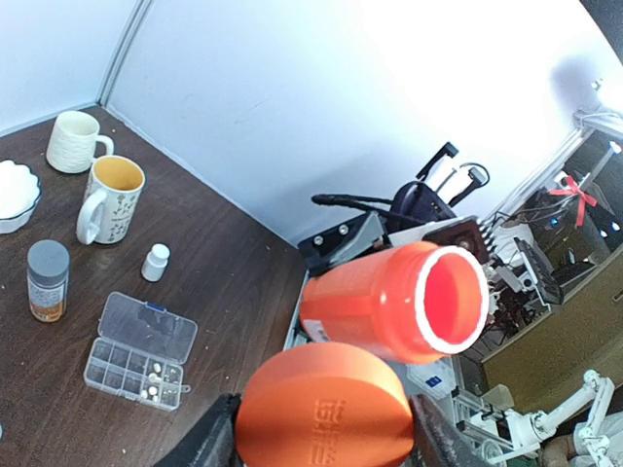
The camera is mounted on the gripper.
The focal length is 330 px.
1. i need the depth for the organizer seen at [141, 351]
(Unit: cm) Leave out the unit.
37.8
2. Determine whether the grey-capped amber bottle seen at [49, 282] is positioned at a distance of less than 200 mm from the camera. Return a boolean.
False
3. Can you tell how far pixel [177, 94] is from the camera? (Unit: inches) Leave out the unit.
28.1
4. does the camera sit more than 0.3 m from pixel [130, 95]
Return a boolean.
True
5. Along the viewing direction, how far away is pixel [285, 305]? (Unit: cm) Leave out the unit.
64.5
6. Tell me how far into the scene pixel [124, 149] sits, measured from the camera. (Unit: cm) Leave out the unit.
63.8
